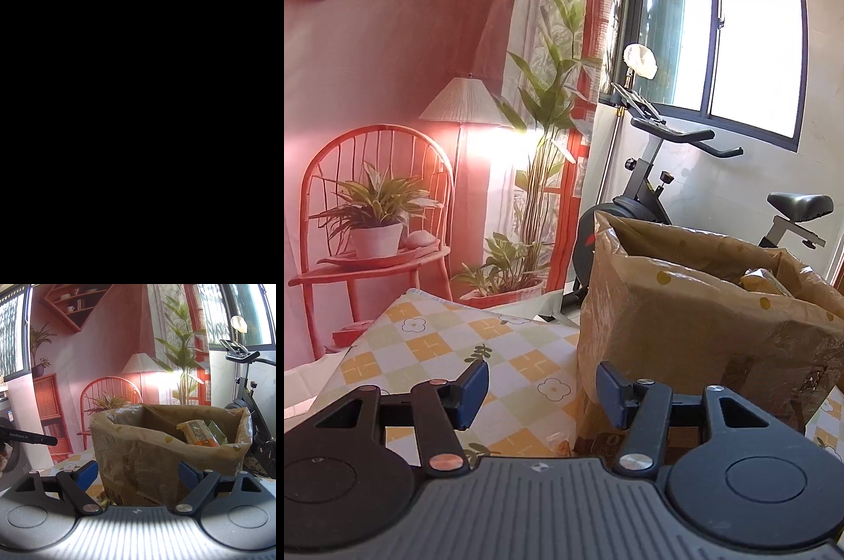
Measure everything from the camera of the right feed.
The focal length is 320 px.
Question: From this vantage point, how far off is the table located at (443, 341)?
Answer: About 45.2 centimetres.

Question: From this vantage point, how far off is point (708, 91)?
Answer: About 126.0 centimetres.

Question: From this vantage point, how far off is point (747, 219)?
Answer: About 118.5 centimetres.

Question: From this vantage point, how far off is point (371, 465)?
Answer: About 4.9 centimetres.

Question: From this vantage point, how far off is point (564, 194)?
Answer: About 107.4 centimetres.

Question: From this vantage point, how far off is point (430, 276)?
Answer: About 85.1 centimetres.

